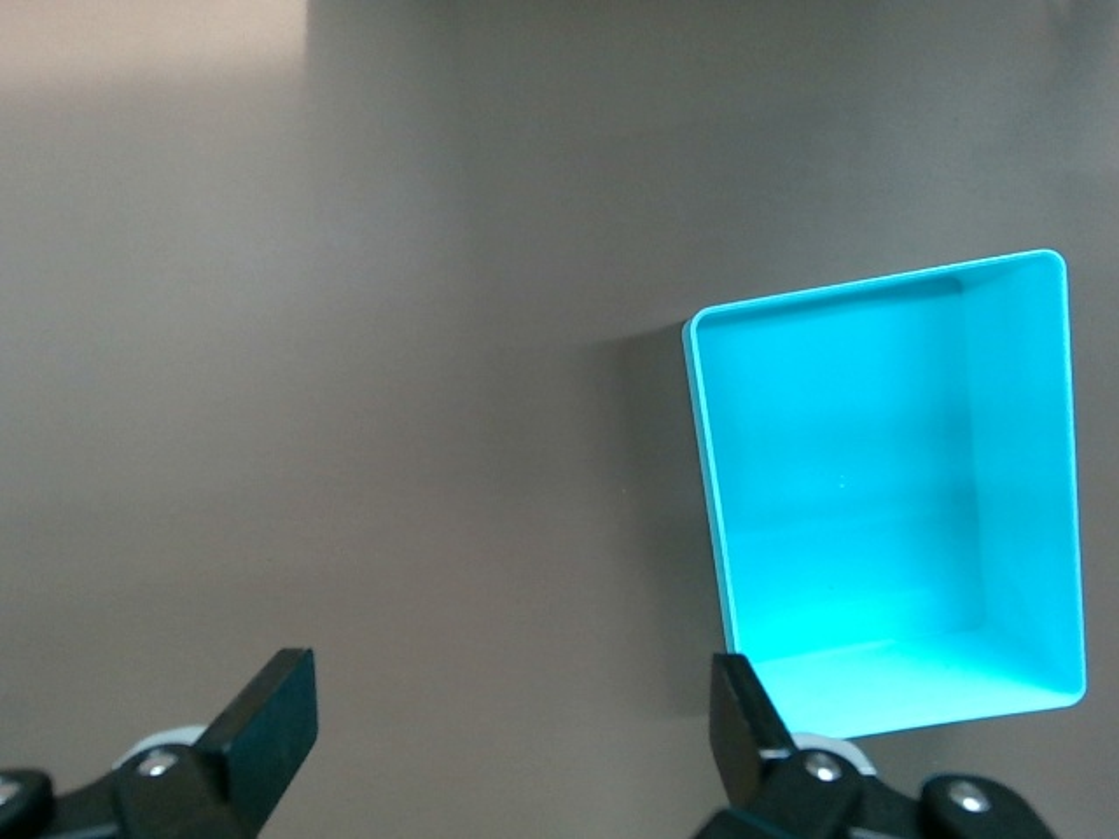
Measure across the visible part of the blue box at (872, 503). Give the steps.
Actual size ~ 24.7 cm
Opposite edges: (710, 527), (1073, 475)
Size in pixels = sqrt((1073 - 710)**2 + (527 - 475)**2) = 367 px
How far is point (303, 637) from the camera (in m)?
0.590
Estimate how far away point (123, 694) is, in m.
0.603
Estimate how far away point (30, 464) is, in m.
0.568
